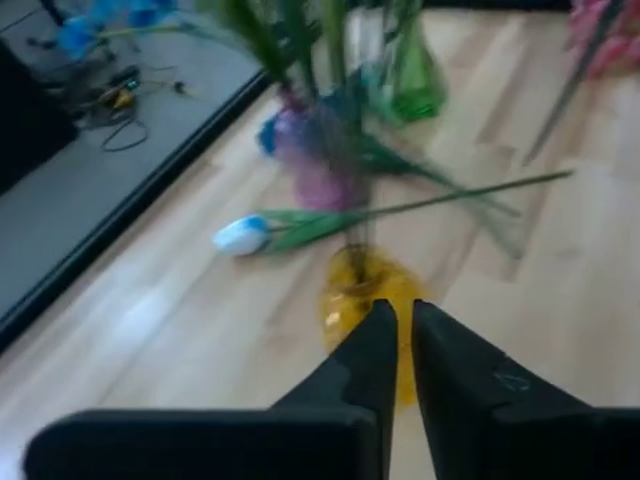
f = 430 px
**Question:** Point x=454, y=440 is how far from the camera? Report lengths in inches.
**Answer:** 2.7 inches, roughly.

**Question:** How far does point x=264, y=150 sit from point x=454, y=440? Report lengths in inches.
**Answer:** Best guess: 18.2 inches.

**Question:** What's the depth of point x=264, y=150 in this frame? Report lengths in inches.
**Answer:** Approximately 19.8 inches.

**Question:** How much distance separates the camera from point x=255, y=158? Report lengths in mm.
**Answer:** 526 millimetres from the camera.

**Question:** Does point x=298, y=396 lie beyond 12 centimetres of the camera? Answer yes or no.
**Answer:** no

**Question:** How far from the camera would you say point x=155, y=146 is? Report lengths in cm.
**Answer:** Somewhere near 232.3 centimetres.

